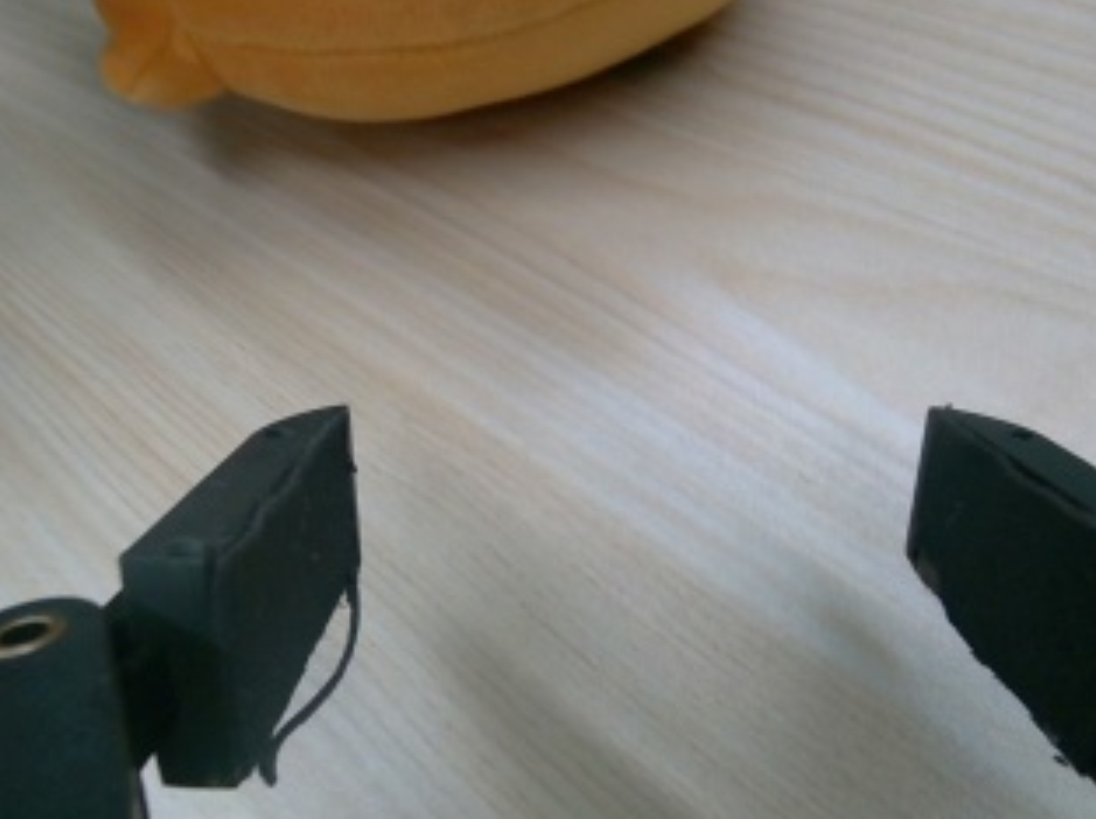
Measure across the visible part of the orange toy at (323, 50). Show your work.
Real span ≈ 11.0 cm
Edge pixels: (106, 50), (642, 50)
Span in pixels = 642 - 106 = 536 px
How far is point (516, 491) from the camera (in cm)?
13.0
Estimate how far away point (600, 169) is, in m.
0.167
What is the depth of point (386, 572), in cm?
12.6
